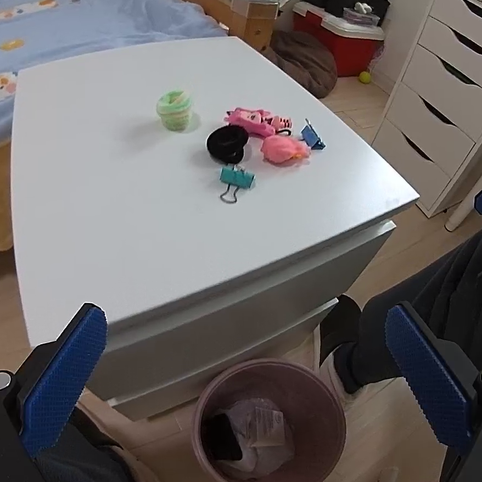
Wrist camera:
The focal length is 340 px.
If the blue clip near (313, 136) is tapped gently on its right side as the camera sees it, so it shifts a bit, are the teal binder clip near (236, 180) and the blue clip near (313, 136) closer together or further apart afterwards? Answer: closer together
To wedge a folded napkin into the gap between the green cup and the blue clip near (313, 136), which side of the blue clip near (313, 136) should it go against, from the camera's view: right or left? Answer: left
